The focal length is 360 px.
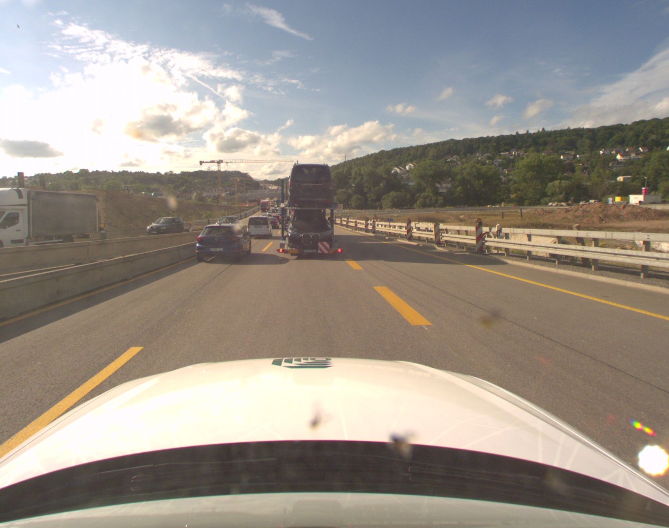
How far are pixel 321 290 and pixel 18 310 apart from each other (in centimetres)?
543

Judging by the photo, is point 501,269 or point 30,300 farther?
point 501,269

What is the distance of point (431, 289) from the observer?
830 centimetres

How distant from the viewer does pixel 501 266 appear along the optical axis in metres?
12.2

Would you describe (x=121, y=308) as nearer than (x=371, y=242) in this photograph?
Yes

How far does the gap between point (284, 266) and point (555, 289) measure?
728 cm

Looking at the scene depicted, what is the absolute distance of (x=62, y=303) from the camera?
6.54 m

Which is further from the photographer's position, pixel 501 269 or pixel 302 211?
pixel 302 211

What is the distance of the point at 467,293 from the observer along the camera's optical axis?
7.77 meters

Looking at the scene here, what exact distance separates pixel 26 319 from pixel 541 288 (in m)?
9.92

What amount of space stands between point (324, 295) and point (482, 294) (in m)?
3.16

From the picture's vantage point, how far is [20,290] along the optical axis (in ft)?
19.0

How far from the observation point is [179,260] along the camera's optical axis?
520 inches

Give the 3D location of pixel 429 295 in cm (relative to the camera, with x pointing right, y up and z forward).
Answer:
(183, -58, 761)

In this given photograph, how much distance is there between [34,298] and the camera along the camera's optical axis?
19.9 feet

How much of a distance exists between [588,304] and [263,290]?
19.7 feet

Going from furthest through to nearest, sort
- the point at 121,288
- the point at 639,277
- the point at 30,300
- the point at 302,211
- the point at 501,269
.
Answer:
the point at 302,211 > the point at 501,269 > the point at 639,277 > the point at 121,288 > the point at 30,300

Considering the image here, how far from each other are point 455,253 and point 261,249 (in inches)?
376

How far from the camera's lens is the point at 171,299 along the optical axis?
7068 millimetres

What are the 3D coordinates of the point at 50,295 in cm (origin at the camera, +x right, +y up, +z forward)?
(-535, -61, 645)

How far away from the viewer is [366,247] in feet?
66.0

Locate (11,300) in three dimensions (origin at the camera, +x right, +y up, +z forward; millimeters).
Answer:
(-5299, -609, 5542)

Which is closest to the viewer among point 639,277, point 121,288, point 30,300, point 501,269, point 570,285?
point 30,300
